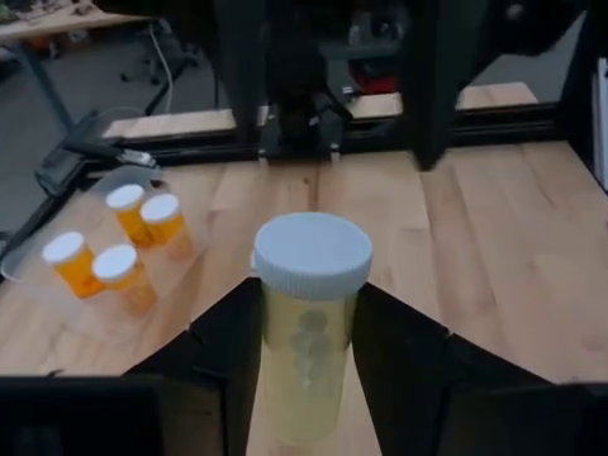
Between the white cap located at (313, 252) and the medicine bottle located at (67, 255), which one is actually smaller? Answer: The white cap.
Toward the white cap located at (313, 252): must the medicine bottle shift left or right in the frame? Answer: Right.
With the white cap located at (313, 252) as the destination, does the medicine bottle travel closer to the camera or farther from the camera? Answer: Closer.
